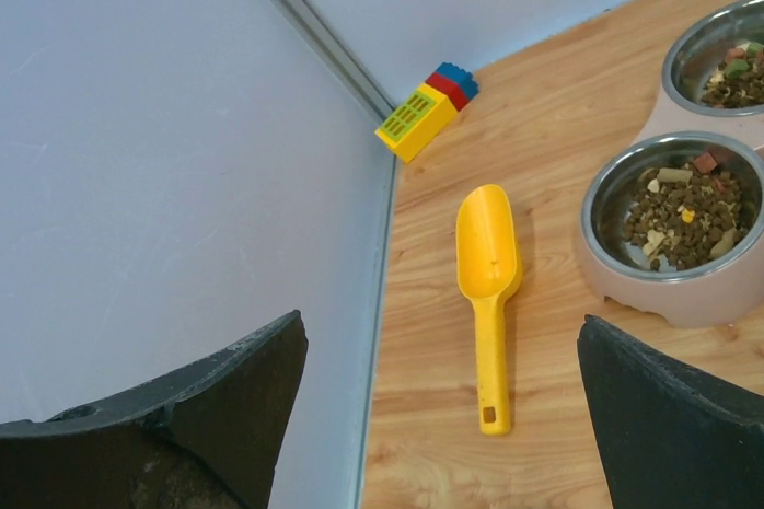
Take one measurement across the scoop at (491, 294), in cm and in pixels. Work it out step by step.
Physical size ≈ 22.8 cm
Edges: (479, 186), (507, 433)
Size in pixels = sqrt((507 - 479)^2 + (433 - 186)^2) = 249 px
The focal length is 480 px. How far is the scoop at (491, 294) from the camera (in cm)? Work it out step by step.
Depth = focal length * physical size / size in pixels = 480 * 22.8 / 249 = 44.0 cm
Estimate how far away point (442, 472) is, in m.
0.404
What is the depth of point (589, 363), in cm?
13.7
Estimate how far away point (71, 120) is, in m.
0.341
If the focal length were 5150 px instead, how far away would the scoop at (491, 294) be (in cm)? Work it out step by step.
Depth = focal length * physical size / size in pixels = 5150 * 22.8 / 249 = 471.6 cm
